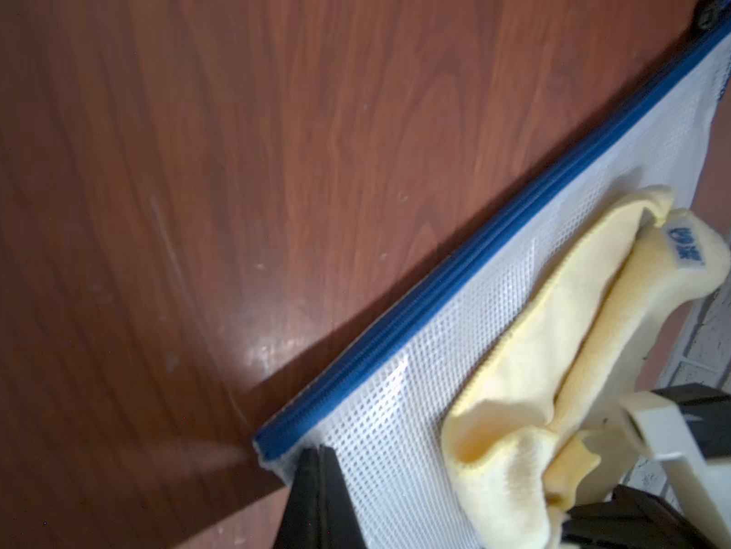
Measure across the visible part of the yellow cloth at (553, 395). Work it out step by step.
Physical size ≈ 17.6 cm
Opposite edges: (473, 525), (668, 213)
Size in pixels = √((668 − 473)² + (525 − 213)²) = 368 px
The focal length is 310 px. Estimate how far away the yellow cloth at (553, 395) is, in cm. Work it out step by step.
Distance from the camera = focal length × physical size / size in pixels = 310 × 17.6 / 368 = 14.8 cm
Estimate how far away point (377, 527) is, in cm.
12.2
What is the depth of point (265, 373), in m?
0.078
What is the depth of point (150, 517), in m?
0.073
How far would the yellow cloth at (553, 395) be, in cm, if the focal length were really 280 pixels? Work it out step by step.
Distance from the camera = focal length × physical size / size in pixels = 280 × 17.6 / 368 = 13.4 cm
